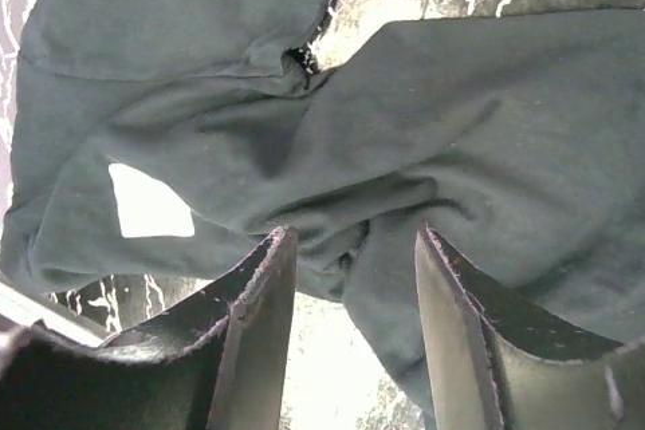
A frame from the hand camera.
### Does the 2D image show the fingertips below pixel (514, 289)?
no

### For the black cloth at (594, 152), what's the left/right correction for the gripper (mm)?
106 mm right

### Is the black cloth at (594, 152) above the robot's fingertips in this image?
yes

